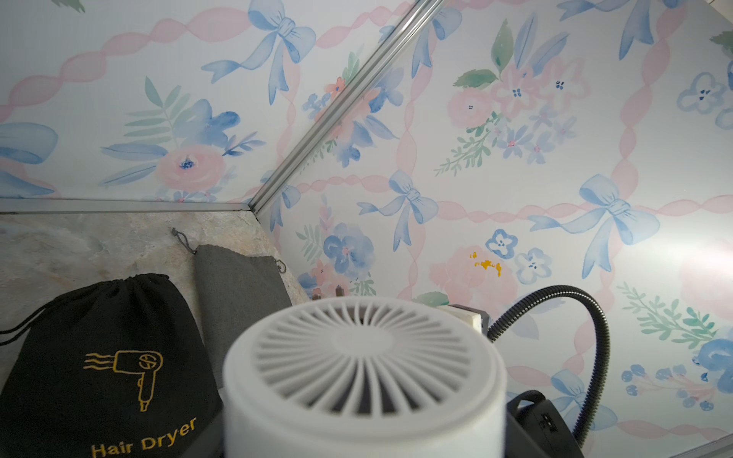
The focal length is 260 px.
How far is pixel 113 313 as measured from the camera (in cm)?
27.5

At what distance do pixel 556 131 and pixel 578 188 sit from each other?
118mm

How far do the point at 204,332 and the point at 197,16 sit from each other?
0.426 m

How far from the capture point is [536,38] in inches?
20.55

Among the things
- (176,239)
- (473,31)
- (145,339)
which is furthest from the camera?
(473,31)

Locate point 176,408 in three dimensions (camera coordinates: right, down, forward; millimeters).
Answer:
(-200, 178, 277)

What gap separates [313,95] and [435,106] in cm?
28.3

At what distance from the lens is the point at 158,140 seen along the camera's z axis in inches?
16.87

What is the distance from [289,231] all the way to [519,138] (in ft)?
2.027

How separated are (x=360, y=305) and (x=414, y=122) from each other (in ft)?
1.975

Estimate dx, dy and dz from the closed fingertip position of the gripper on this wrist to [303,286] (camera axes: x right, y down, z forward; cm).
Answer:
(-17.1, 9.8, 66.6)

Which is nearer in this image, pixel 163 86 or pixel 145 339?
pixel 145 339

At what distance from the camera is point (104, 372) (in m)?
0.247

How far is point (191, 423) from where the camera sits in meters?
0.281

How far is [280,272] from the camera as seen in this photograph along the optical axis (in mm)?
658

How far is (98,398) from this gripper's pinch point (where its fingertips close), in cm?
30.0

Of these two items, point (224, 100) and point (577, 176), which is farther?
point (577, 176)

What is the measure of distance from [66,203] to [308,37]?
458 millimetres

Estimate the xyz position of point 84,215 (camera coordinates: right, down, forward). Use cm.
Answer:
(-42.4, -2.6, 39.2)

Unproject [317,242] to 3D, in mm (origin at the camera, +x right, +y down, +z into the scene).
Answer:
(-126, 26, 733)

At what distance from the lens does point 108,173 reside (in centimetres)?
41.5

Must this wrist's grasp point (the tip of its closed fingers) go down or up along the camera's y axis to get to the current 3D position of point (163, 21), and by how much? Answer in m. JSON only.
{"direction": "up", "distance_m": 0.296}

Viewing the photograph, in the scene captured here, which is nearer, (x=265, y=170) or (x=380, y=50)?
(x=380, y=50)

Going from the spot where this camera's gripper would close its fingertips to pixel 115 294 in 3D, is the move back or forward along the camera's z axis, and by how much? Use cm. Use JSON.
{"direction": "forward", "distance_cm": 19.5}

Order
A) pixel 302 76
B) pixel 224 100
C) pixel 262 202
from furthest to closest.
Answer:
pixel 262 202, pixel 302 76, pixel 224 100

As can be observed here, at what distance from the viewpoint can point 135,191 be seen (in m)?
0.472

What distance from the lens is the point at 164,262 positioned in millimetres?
441
